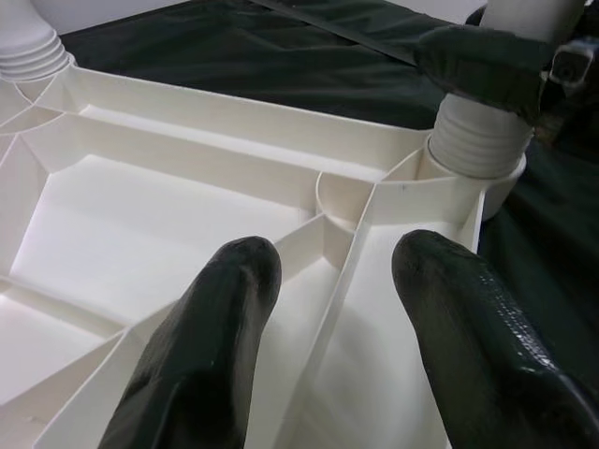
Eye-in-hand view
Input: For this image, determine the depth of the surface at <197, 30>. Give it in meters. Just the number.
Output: 0.486
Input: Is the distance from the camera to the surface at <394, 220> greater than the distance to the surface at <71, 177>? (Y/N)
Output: N
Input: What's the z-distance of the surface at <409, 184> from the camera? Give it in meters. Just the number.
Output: 0.200
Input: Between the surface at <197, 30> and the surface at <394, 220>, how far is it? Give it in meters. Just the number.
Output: 0.416
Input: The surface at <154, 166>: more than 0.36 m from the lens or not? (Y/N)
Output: N
